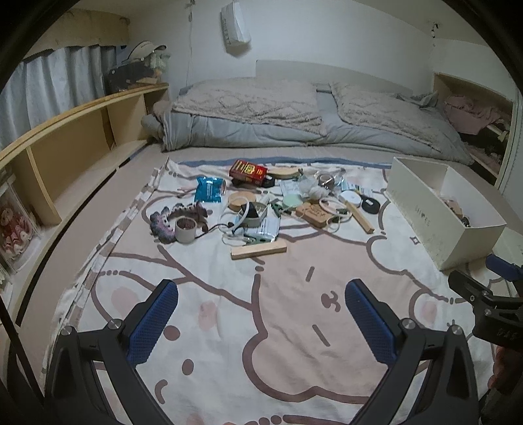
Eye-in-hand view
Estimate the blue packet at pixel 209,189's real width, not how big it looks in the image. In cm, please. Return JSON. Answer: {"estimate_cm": 7.1}
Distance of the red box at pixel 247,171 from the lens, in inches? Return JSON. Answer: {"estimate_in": 19.8}
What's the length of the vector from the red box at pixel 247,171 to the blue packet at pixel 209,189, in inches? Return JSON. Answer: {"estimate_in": 4.3}
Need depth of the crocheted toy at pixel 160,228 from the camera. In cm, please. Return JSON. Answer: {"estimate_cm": 36.4}
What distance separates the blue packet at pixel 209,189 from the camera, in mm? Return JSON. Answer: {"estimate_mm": 471}
